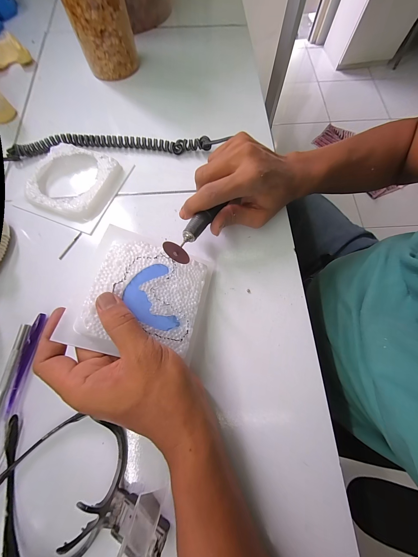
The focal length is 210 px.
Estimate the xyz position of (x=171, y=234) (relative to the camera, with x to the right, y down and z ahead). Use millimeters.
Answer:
(-50, -58, 284)

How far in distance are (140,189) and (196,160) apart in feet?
0.31

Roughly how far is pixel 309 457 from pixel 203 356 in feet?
0.46

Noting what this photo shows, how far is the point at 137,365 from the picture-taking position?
0.16 meters

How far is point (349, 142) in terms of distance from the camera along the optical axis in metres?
0.30

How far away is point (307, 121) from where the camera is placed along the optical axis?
1.47 m

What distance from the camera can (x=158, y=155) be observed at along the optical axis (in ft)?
1.06

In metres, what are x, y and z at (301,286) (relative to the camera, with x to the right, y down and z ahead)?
(0.113, 0.010, 0.261)

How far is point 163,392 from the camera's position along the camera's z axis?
15.6cm

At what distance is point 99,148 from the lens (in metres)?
0.33

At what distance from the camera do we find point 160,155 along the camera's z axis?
1.058 feet

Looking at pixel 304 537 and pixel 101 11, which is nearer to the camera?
pixel 304 537

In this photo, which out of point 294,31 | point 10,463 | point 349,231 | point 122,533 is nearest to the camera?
point 122,533

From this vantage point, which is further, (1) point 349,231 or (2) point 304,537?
(1) point 349,231

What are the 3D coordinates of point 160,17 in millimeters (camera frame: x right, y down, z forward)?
(-96, -521, 423)

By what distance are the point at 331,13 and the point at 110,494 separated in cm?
296.6

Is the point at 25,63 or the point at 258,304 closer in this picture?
the point at 258,304

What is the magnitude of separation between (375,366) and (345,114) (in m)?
1.94

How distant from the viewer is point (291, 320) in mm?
249

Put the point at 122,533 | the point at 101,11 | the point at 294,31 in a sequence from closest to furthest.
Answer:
the point at 122,533, the point at 101,11, the point at 294,31

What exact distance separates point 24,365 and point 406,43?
2891 mm

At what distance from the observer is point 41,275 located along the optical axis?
26.4 centimetres

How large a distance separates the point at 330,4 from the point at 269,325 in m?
2.70
